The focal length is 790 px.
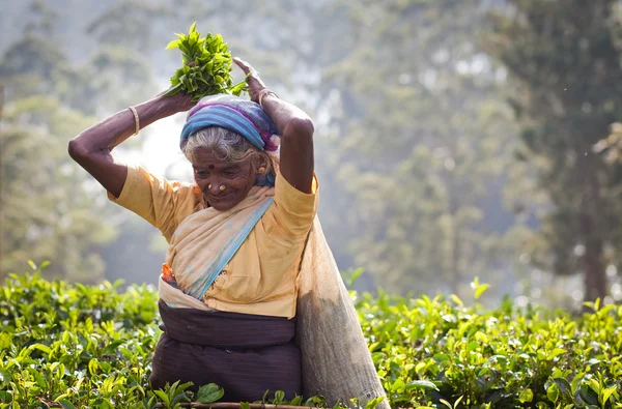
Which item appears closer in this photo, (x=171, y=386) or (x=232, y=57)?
(x=171, y=386)

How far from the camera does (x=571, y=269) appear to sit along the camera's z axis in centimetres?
1354

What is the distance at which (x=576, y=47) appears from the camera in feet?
46.8

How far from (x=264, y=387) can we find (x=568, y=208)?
12.5 m

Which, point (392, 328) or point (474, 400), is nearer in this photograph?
point (474, 400)

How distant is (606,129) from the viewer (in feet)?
48.0

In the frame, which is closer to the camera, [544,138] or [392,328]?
[392,328]

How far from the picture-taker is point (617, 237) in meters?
12.8

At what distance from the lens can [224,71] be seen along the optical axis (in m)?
2.44

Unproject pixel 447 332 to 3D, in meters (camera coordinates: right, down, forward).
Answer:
(0.51, 0.48, 2.99)

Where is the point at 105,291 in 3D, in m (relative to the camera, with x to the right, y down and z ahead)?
(-0.93, 0.39, 3.59)

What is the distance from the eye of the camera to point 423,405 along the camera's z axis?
2.40 meters

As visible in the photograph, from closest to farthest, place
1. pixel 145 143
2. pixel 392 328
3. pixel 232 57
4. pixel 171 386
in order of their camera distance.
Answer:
pixel 171 386
pixel 232 57
pixel 392 328
pixel 145 143

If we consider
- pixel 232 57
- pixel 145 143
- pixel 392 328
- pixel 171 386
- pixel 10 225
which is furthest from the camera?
pixel 145 143

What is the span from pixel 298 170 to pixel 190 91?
53 cm

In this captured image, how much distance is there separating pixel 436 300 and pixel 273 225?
5.23 feet

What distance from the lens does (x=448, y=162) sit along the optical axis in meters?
24.6

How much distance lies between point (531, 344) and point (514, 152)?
11.1 meters

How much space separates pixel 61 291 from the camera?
138 inches

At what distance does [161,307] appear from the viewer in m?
2.25

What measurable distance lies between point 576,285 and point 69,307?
1163 inches

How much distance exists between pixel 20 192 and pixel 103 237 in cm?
407

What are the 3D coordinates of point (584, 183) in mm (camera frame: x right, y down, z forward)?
(4740, -360, 13781)
